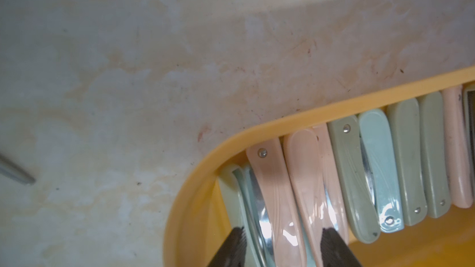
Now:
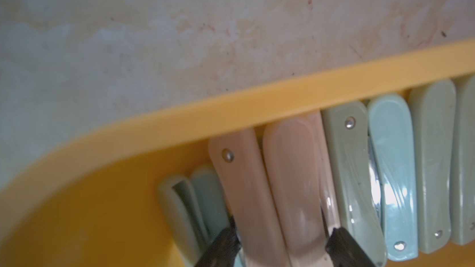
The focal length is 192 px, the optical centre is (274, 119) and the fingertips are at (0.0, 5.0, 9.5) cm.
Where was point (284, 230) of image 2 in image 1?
[298, 206]
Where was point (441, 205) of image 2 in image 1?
[417, 187]
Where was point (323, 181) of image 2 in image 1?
[328, 170]
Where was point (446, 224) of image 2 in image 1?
[423, 202]
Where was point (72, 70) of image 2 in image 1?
[148, 98]
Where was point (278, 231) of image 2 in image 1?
[294, 207]
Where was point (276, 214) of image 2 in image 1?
[292, 193]
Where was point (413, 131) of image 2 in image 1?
[391, 133]
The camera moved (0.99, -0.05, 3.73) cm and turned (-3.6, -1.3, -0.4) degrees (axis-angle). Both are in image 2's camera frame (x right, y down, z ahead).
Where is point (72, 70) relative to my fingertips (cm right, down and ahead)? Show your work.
Same point in image 1: (148, 98)
Lens distortion: small
Corrected for the turn = (148, 98) rotated by (3.6, 1.3, 0.4) degrees = (153, 85)
Parallax in x = 153 - 72 = 81 px
Pixels from centre = 153 - 274 = -121 px
Depth = (focal length * move right - pixels from centre * move ahead) / parallax = (192 * 0.99 - (-121) * 3.73) / 81 = (190.08 - (-451.33)) / 81 = 641.41 / 81 = 7.9 cm
Right of the camera = (x - centre x) * depth / focal length = (72 - 274) * 7.9 / 192 = -8.3 cm
Down from the camera = (y - centre y) * depth / focal length = (70 - 119) * 7.9 / 192 = -2.0 cm
Offset = (right, down, depth) - fingertips = (-8.3, -2.0, 7.9) - (0.0, 5.0, 9.5) = (-8.3, -7.0, -1.6) cm
Between the fingers? no
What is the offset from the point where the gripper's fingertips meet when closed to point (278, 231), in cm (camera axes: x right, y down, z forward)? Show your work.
Same point in image 1: (294, 207)
Lens distortion: small
Corrected for the turn = (294, 207) rotated by (3.6, 1.3, 0.4) degrees = (297, 193)
Parallax in y = 193 - 231 = -38 px
Pixels from centre = 193 - 119 = 74 px
Depth = (focal length * move down - pixels from centre * move ahead) / parallax = (192 * (-0.05) - 74 * 3.73) / (-38) = (-9.6 - 276.02) / (-38) = -285.62 / (-38) = 7.5 cm
Right of the camera ~ 0.1 cm
Down from the camera ~ 4.1 cm
Offset = (right, down, depth) - fingertips = (0.1, 4.1, 7.5) - (0.0, 5.0, 9.5) = (0.1, -0.9, -2.0) cm
Between the fingers? maybe
